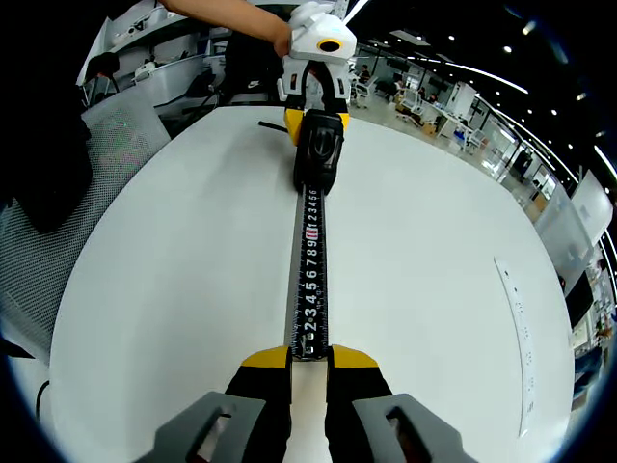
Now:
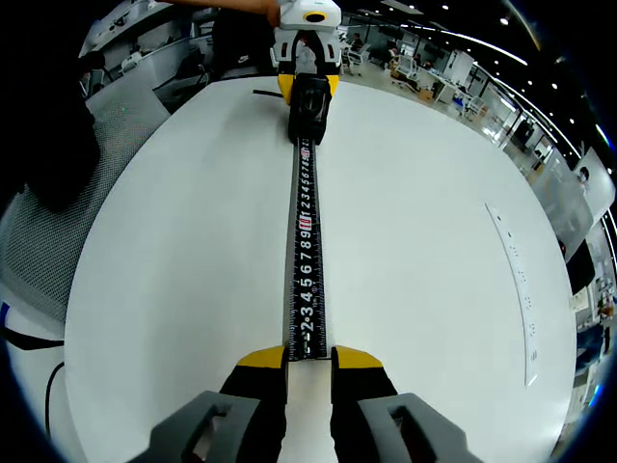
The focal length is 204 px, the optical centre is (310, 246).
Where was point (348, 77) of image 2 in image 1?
[355, 110]
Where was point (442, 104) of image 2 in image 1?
[444, 139]
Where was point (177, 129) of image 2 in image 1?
[177, 156]
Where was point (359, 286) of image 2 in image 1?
hidden
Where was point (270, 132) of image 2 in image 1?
[273, 171]
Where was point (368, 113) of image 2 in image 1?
[377, 153]
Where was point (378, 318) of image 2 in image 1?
hidden
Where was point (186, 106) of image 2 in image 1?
[188, 131]
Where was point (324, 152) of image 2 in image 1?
[331, 200]
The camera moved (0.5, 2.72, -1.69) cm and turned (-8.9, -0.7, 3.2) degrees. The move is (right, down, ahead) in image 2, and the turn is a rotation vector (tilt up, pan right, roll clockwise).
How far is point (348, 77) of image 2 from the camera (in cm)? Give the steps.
Same point in image 1: (355, 110)
Lens distortion: too large to triangulate
Depth by eye ≈ 265.4 cm
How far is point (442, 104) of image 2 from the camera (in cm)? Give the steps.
Same point in image 1: (444, 139)
Lens distortion: too large to triangulate
Depth by eye ≈ 288.4 cm
